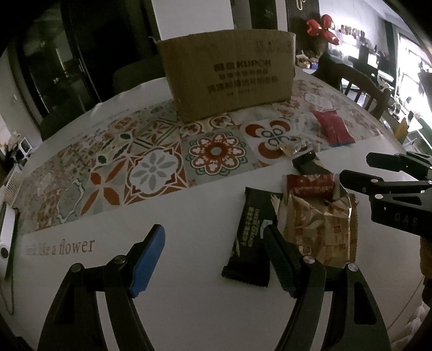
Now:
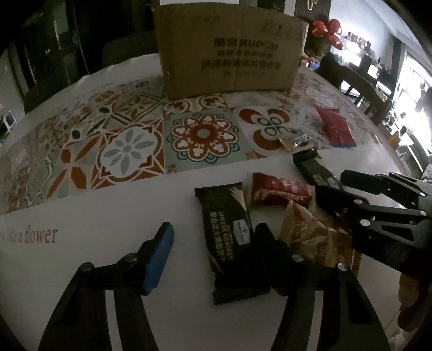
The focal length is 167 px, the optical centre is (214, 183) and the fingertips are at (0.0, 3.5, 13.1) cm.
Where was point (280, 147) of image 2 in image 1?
[282, 154]
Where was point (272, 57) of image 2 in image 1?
[268, 72]
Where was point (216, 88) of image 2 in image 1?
[223, 108]
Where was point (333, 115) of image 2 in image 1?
[329, 117]
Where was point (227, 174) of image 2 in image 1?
[239, 183]
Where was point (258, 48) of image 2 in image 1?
[254, 67]
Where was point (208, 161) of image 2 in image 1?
[222, 174]
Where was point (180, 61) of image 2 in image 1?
[188, 89]
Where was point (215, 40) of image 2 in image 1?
[215, 66]
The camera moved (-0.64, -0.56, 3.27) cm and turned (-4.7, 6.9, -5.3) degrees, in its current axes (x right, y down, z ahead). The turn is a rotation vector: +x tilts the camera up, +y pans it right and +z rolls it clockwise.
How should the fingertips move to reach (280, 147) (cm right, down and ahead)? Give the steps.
In image 1: (282, 154)
Lens distortion: too large to triangulate
Estimated depth ≈ 17.2 cm
Right of the camera ≈ 7.4 cm
Down from the camera ≈ -4.1 cm
Offset = (right, down, depth) − fingertips = (7.4, -4.1, 17.2) − (0.0, 3.5, 13.1) = (7.4, -7.6, 4.1) cm
Between the fingers? no
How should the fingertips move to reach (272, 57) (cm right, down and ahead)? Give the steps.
In image 1: (268, 72)
Lens distortion: too large to triangulate
Estimated depth ≈ 18.9 cm
Right of the camera ≈ 9.0 cm
Down from the camera ≈ -19.5 cm
Offset = (right, down, depth) − fingertips = (9.0, -19.5, 18.9) − (0.0, 3.5, 13.1) = (9.0, -23.0, 5.8) cm
Between the fingers? no
